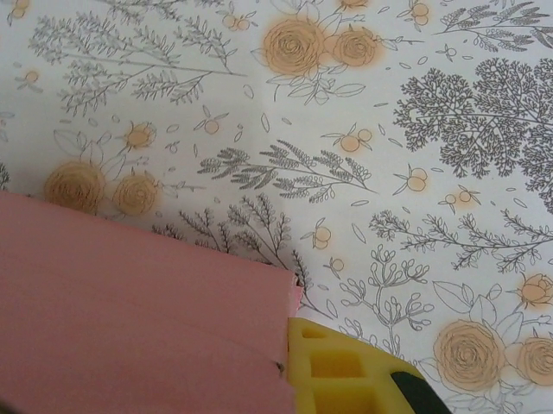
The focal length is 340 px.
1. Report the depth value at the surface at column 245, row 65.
8.9 in
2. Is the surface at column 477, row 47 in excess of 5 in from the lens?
Yes
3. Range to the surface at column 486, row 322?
7.6 in
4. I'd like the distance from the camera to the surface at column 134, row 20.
9.2 in
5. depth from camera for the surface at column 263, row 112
8.6 in
